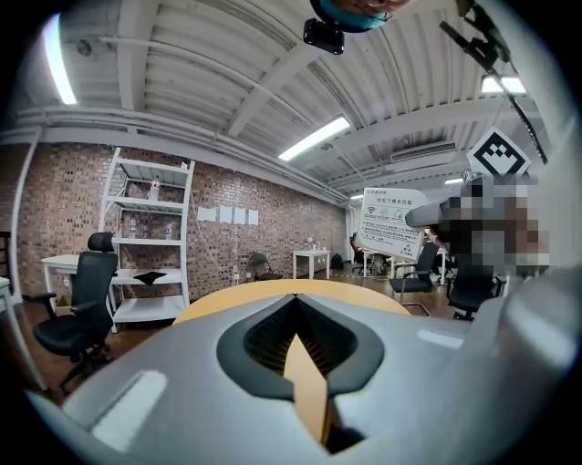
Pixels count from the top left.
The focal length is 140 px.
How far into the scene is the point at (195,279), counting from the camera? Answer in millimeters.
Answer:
1791 mm
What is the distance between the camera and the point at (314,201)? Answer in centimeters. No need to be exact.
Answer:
396 cm
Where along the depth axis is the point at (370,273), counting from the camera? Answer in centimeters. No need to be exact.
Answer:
332 cm
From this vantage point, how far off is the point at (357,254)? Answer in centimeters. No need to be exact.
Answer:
352 cm
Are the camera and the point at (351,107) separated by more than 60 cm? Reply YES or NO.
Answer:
YES
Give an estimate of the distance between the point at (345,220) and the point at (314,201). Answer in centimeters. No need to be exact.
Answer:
219 cm
